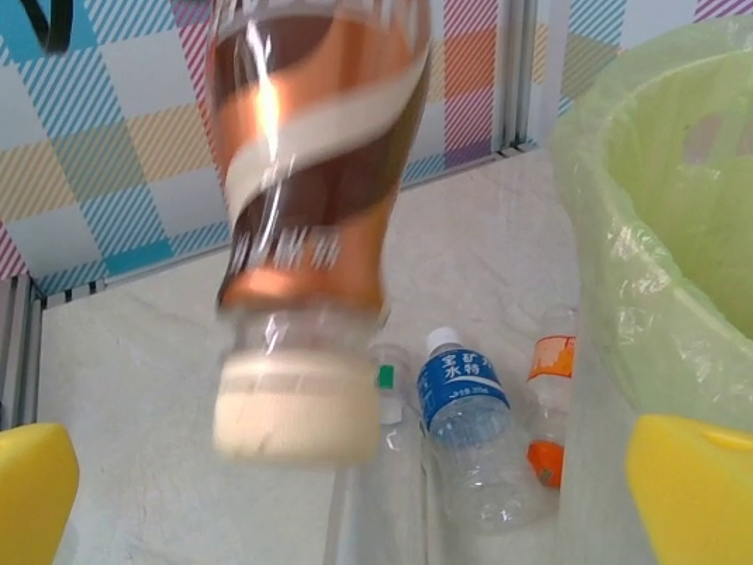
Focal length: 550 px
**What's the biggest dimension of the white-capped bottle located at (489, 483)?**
That's around 6.2 inches.

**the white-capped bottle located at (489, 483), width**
About 2.6 inches, judging by the image.

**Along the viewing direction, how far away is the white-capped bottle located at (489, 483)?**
16.0 inches, roughly.

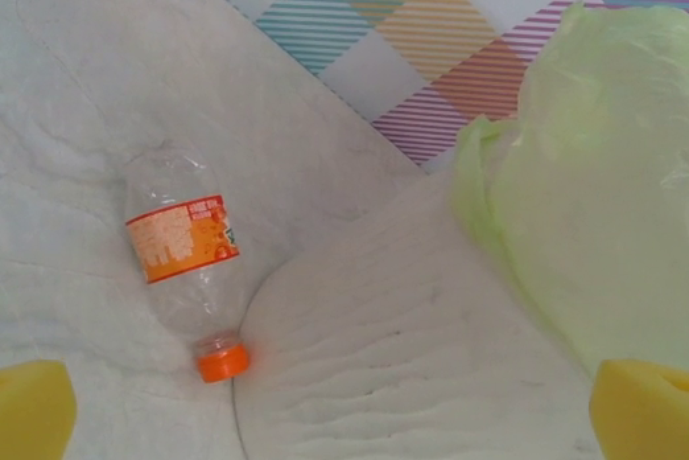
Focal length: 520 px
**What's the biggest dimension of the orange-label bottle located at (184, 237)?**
That's around 2.3 inches.

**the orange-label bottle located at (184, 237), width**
About 1.6 inches, judging by the image.

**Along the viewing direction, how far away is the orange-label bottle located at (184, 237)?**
12.3 inches, roughly.

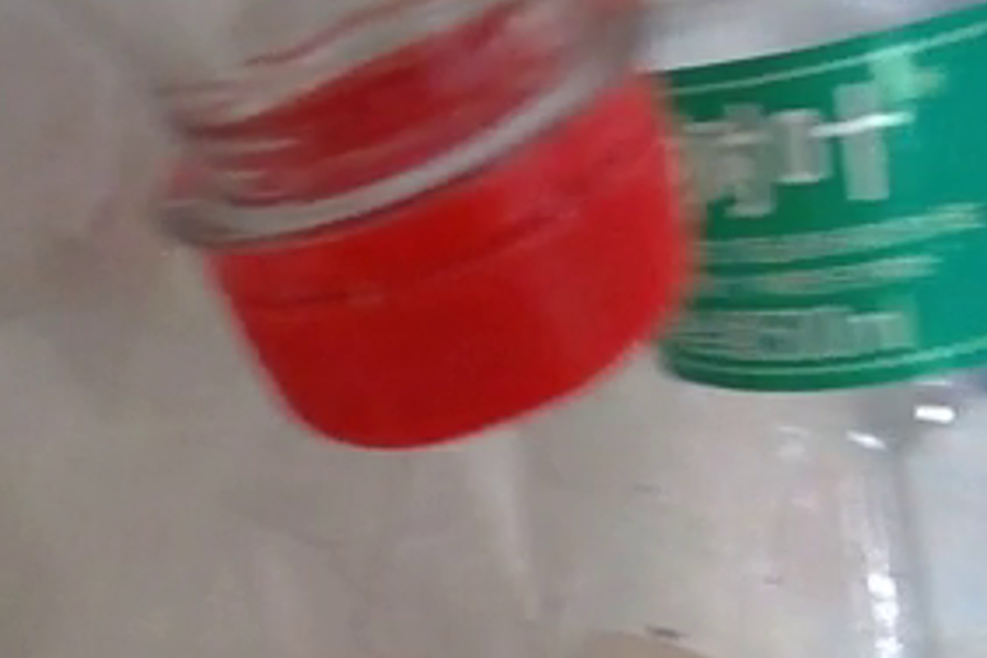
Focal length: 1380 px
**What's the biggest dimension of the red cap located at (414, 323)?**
That's around 1.1 inches.

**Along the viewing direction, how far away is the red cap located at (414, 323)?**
3.1 inches, roughly.

